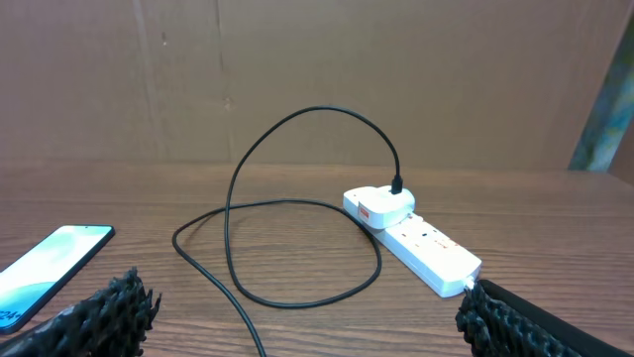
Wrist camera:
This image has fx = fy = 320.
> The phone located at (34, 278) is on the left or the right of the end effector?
left
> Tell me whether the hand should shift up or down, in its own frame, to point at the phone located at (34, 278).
down
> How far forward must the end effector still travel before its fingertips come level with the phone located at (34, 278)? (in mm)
191 mm
